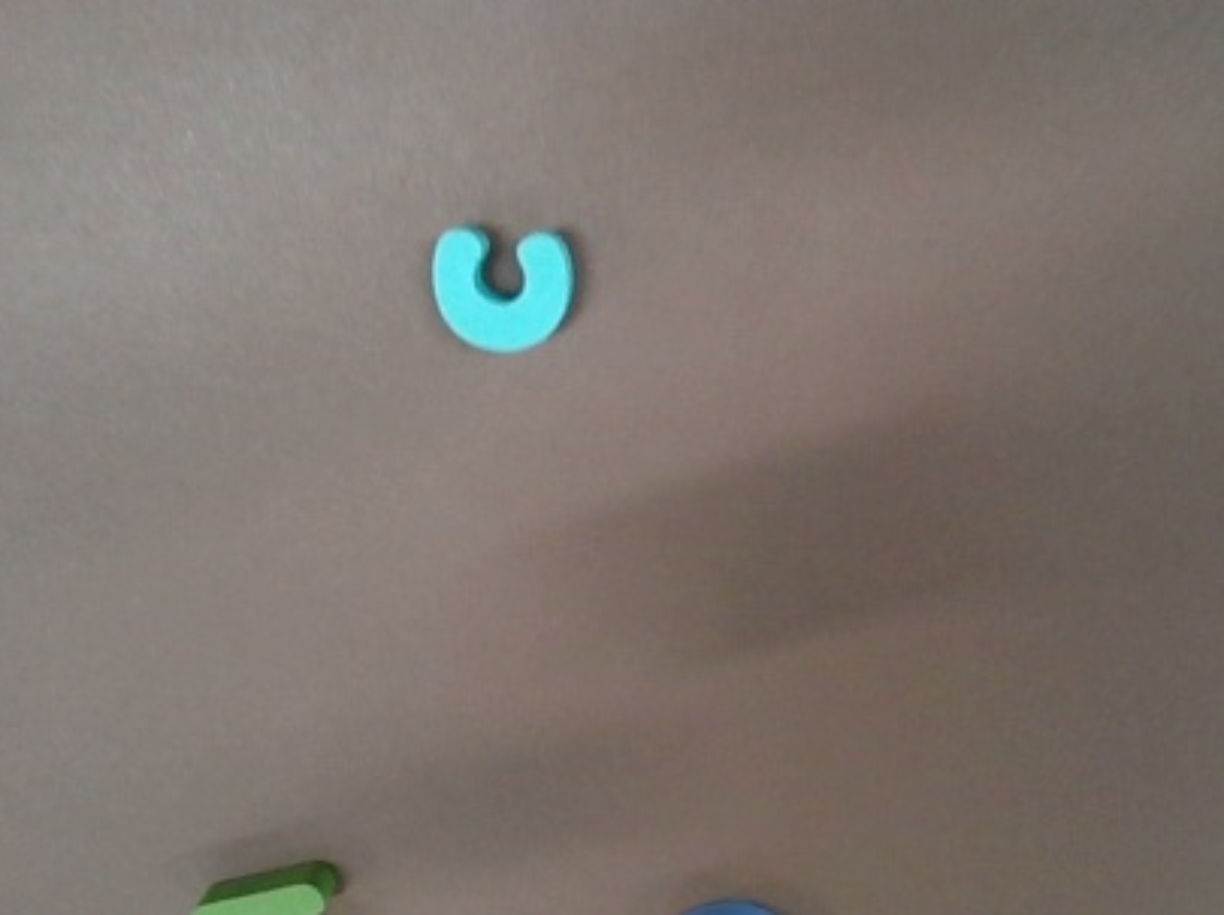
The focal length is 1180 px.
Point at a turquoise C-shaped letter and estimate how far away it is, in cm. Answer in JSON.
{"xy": [494, 321], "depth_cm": 21.4}
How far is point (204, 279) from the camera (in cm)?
21.9
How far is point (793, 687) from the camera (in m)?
0.249
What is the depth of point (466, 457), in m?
0.232
